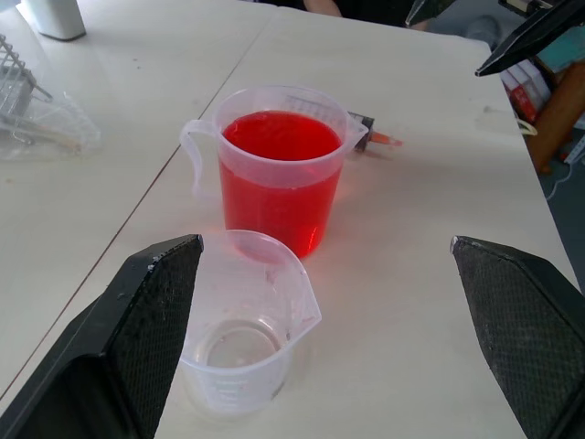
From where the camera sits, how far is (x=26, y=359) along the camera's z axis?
0.223 metres

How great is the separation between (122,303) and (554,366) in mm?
76

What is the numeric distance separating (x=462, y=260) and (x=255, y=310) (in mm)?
172

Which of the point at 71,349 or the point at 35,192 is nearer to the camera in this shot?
the point at 71,349

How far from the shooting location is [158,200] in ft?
1.047

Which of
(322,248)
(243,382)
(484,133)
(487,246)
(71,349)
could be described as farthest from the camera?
(484,133)

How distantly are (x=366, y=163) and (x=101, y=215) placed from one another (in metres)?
0.256

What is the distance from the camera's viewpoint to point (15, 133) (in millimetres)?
334

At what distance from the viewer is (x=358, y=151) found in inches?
15.29

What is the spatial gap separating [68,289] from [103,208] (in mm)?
79

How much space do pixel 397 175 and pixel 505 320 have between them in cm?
30.7

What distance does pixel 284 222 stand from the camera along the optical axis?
9.92 inches

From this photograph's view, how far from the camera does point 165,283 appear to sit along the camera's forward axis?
2.97 inches

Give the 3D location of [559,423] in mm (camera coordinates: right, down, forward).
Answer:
(46, 35, 61)

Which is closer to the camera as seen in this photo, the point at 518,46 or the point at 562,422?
the point at 562,422

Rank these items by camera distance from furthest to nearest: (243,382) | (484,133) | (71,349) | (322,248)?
1. (484,133)
2. (322,248)
3. (243,382)
4. (71,349)

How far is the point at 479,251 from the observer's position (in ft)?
0.286

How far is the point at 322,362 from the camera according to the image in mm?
238

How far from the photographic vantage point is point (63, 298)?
251 mm

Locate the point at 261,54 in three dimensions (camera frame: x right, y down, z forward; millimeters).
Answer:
(-45, -245, 527)

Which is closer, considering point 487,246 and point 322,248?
point 487,246

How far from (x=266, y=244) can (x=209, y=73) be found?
35.8 cm

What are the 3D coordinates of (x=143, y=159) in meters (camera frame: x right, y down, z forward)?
(-0.146, -0.061, 0.351)
